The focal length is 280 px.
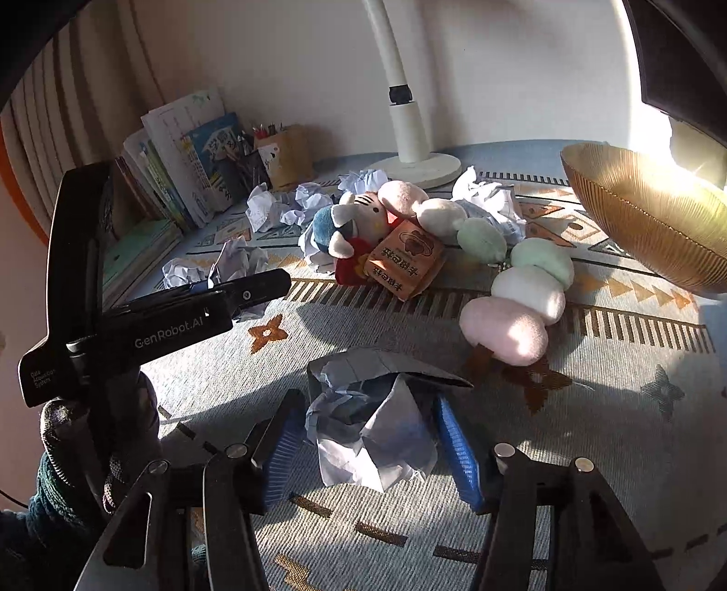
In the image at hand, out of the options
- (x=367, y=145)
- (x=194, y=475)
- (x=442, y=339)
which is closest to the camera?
(x=194, y=475)

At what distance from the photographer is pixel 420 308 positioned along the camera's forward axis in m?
0.201

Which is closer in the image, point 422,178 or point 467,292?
point 467,292

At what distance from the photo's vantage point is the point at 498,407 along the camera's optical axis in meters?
0.131

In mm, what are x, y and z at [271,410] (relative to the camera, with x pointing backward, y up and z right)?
(-166, -73, -60)

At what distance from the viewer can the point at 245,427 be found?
0.160 m

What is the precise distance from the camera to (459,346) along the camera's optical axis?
16.7 cm

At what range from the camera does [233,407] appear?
0.574ft

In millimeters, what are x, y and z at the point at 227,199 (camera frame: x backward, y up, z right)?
(-563, 222, -303)

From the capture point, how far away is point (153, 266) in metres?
0.466

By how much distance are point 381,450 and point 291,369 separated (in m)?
0.112

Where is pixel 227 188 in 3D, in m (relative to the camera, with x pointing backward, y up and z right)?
(-0.555, 0.246, -0.304)

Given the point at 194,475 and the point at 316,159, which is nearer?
the point at 194,475

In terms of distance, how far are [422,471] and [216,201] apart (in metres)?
0.631

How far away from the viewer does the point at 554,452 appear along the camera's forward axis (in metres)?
0.101

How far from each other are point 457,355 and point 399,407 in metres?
0.079

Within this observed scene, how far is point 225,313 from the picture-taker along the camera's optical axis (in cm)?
11.7

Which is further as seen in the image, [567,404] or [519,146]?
[519,146]

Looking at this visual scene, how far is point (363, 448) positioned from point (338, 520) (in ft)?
0.193

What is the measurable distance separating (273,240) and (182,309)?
0.876 feet

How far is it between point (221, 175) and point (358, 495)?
2.089 ft

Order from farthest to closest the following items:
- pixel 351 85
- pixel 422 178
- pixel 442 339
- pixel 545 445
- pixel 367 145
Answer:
pixel 367 145, pixel 351 85, pixel 422 178, pixel 442 339, pixel 545 445

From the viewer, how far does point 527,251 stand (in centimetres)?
17.5
